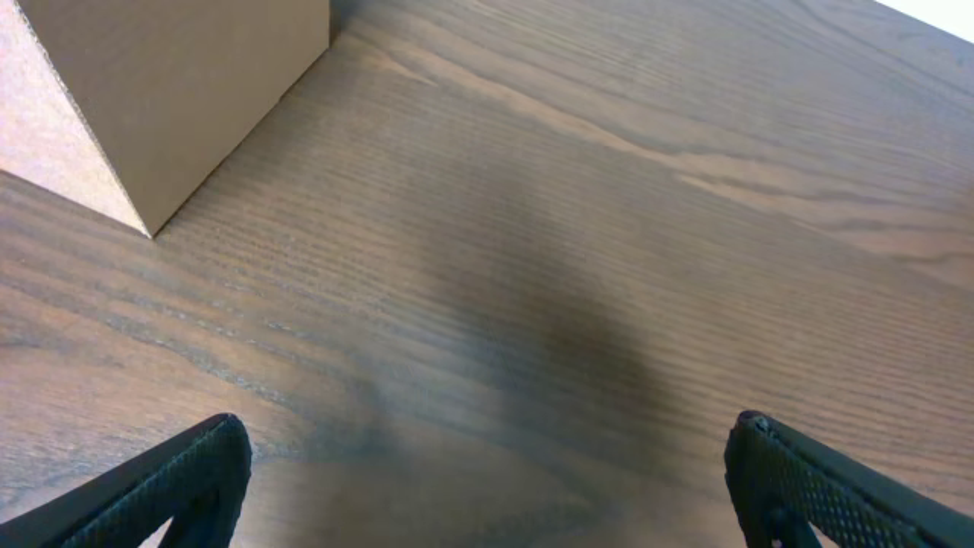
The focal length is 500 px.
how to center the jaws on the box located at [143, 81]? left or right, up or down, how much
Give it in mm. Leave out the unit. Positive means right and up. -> [-105, 62]
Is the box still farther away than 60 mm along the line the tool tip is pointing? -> yes
